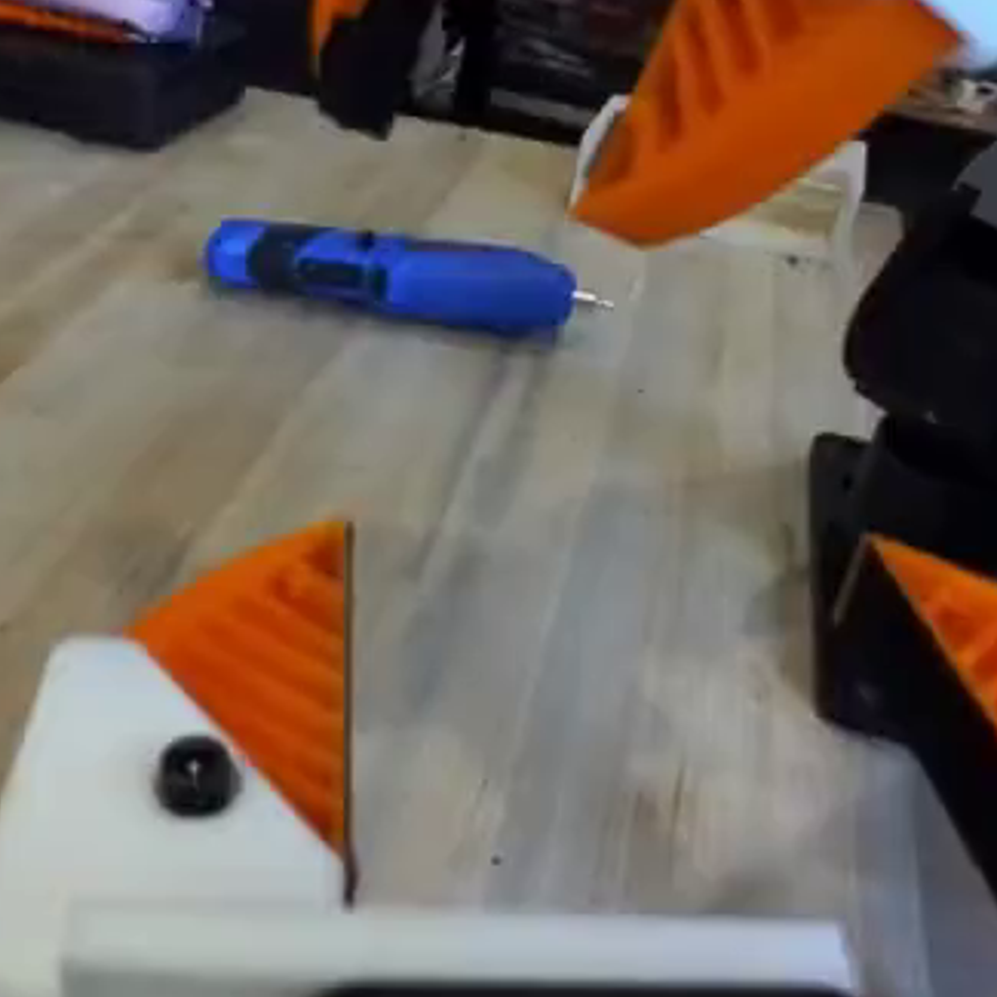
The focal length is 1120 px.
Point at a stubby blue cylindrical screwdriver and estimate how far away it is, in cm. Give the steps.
Pixel: (391, 274)
Opposite edges: (395, 317), (405, 238)
Size in pixels = sqrt((405 - 395)^2 + (317 - 238)^2) = 80 px
Physical size ≈ 4.3 cm
Depth = focal length * physical size / size in pixels = 1120 * 4.3 / 80 = 60.2 cm
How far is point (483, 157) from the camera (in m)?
0.859
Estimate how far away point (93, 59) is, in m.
0.771
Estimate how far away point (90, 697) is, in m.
0.140
